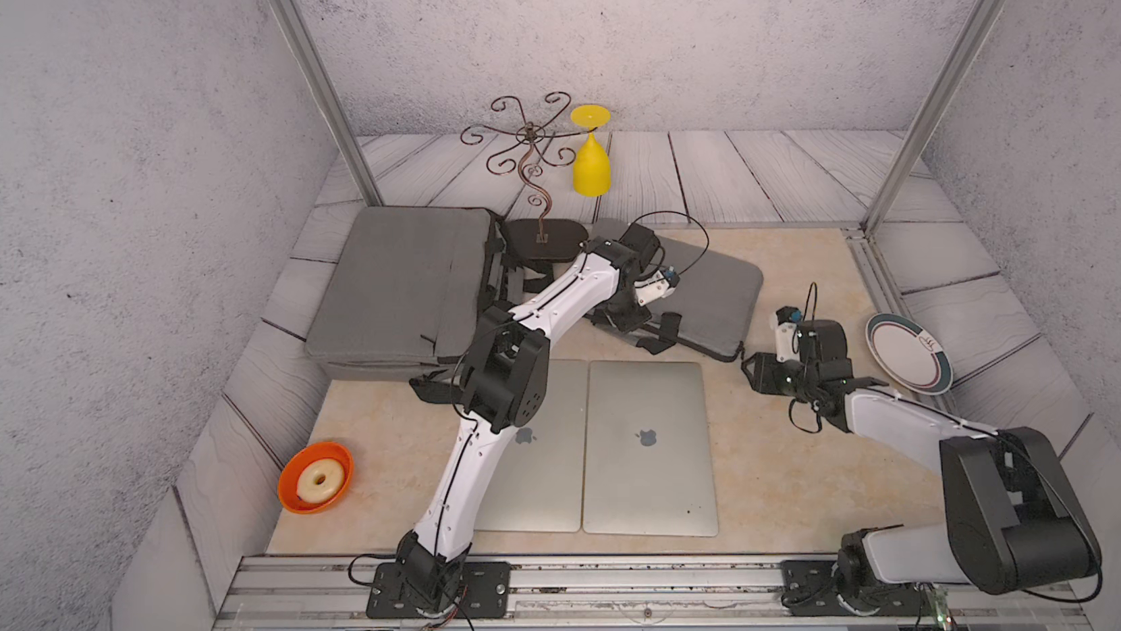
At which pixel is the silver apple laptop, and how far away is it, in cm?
(525, 484), 108.8 cm
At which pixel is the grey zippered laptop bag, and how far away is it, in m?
(408, 290), 1.014 m
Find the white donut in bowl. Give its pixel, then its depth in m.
(318, 482), 0.817 m
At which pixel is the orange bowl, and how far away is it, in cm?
(288, 475), 81.2 cm
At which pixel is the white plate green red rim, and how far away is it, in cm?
(909, 354), 102.2 cm
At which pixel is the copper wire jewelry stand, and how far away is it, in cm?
(540, 238), 118.8 cm
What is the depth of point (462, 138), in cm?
94.2
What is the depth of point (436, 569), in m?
0.63
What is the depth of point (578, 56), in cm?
95.9
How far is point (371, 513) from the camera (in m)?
0.82
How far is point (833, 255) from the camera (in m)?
1.20
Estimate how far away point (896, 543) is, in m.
0.59
